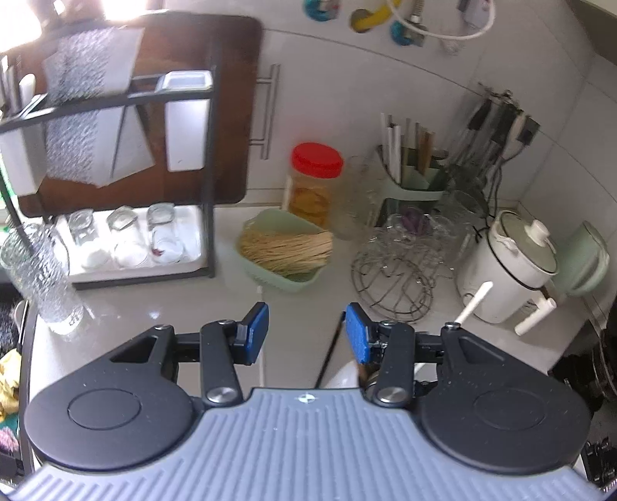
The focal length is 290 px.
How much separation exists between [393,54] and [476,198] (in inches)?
14.73

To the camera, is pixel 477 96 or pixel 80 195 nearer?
pixel 80 195

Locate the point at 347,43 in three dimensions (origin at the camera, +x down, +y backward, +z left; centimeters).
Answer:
(-33.0, -39.4, -6.5)

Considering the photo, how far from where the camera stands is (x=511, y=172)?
2.606 feet

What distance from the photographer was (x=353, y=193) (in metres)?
0.55

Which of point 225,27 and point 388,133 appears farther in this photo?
point 388,133

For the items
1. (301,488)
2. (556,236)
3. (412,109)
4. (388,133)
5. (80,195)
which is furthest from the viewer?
(556,236)

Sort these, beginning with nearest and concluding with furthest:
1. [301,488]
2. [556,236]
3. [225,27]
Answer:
1. [301,488]
2. [225,27]
3. [556,236]

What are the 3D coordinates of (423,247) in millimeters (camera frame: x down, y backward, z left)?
(8, -504, -212)

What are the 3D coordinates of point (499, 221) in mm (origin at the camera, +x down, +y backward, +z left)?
(-41, -475, -372)

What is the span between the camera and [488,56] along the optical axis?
457 millimetres

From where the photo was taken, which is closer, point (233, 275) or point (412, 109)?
point (233, 275)

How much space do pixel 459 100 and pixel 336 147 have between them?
31.8 centimetres

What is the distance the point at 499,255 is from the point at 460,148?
0.27 metres

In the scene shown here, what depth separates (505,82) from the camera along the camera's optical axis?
0.52m

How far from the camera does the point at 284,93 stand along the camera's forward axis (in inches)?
17.00

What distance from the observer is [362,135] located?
1.774ft

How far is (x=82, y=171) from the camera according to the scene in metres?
0.26

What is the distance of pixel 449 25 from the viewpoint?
388 mm

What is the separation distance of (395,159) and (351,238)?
0.19 meters

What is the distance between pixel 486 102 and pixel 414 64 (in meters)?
0.19

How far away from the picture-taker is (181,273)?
424 mm

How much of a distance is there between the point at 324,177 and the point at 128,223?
321 millimetres
